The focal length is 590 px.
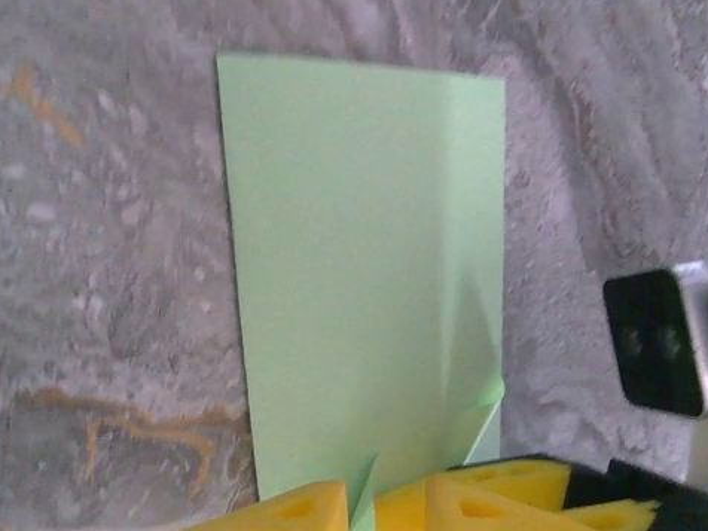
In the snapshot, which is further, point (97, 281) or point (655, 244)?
point (655, 244)

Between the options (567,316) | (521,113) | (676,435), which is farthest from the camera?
(676,435)

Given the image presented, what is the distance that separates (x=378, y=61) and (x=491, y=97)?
47 mm

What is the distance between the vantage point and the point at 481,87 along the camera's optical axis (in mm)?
174

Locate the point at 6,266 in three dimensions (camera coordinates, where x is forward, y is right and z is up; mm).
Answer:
(100, -58, 0)

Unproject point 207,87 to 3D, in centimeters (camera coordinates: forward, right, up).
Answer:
(11.9, -2.9, 3.6)

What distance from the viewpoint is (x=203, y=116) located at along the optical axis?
0.392 feet

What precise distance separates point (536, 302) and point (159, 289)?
13.9 centimetres

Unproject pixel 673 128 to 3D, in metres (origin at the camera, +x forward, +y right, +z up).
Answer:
(0.267, 0.148, 0.064)

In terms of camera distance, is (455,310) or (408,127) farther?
(455,310)

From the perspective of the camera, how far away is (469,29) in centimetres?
16.8

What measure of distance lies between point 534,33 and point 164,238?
0.452 ft

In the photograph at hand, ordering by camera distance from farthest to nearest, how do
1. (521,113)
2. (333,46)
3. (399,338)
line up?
(521,113), (399,338), (333,46)

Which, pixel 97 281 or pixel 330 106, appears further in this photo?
pixel 330 106

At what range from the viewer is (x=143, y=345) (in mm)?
117

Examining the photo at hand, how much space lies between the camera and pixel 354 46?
0.466 feet

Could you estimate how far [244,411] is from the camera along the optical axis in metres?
0.134

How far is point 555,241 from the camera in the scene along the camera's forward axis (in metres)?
0.212

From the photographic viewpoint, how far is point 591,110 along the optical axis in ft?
0.710

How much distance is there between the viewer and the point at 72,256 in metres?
0.106

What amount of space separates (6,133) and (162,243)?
32 millimetres

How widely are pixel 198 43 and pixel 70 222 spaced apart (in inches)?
1.67

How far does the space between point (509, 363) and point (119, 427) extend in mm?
133
